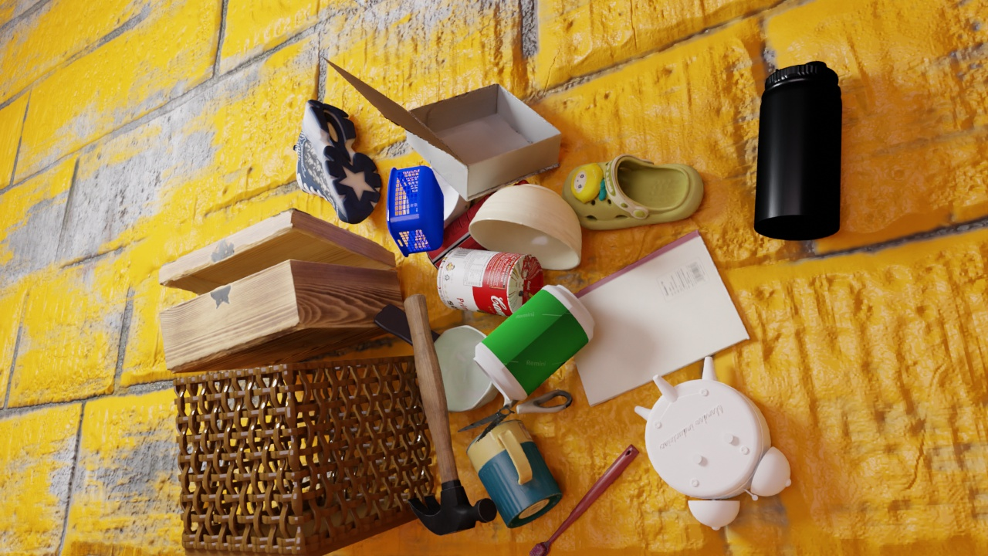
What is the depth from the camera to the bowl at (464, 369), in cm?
96.3
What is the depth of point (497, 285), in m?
0.911
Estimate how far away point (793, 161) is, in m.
0.747
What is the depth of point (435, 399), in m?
0.891
